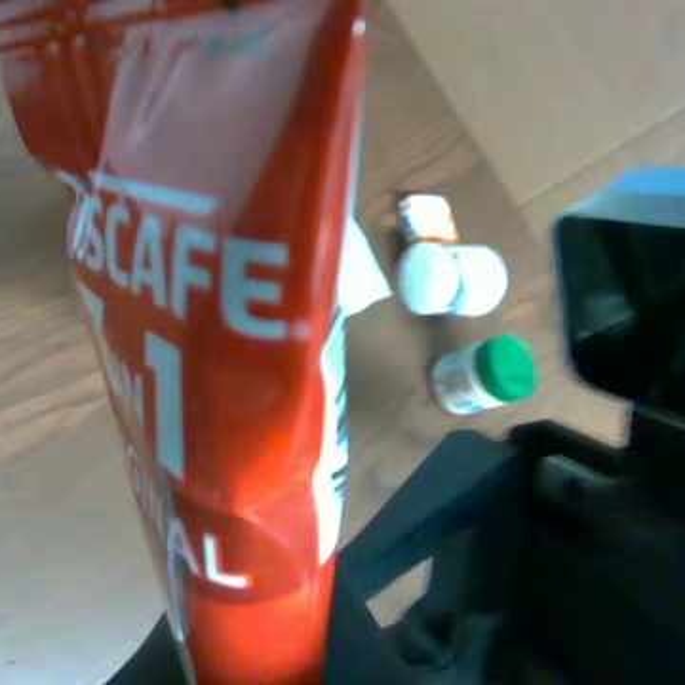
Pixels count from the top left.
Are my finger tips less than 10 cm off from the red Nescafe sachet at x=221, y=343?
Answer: yes
